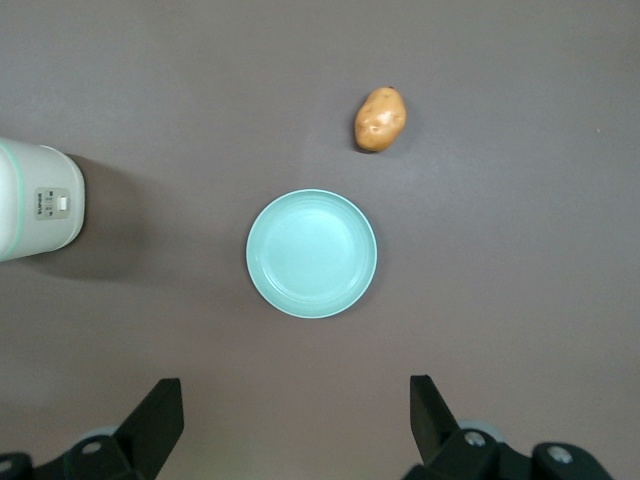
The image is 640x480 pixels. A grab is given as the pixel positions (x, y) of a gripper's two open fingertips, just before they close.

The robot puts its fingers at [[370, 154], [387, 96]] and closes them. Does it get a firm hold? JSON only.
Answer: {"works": false, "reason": "finger_hits_object"}

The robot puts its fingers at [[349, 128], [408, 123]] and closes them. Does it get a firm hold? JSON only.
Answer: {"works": true}

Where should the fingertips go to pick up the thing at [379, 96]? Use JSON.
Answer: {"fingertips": [[348, 121], [409, 120]]}

